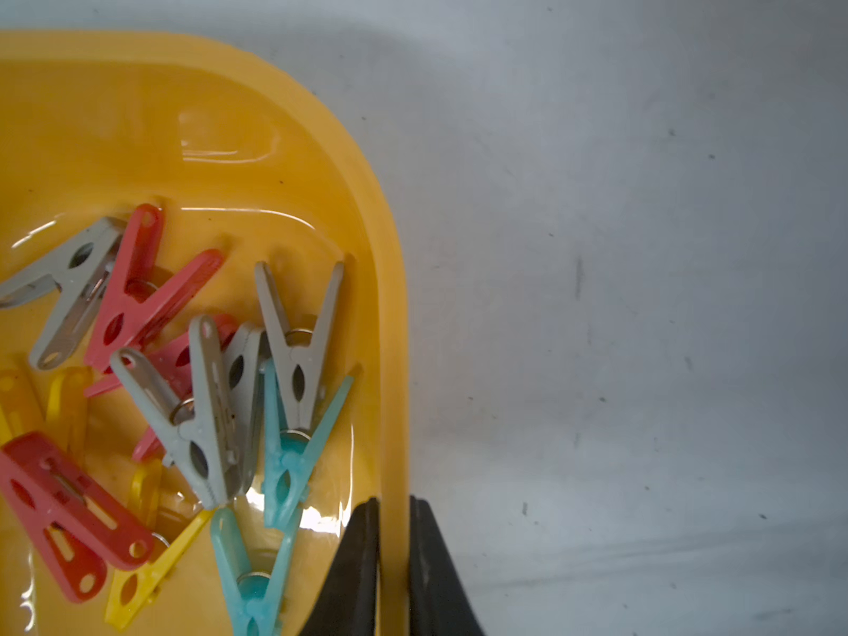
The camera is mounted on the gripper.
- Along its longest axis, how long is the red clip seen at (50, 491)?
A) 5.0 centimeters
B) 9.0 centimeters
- A) 5.0 centimeters
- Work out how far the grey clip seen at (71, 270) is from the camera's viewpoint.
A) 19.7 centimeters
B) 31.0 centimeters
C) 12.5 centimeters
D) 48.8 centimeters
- C) 12.5 centimeters
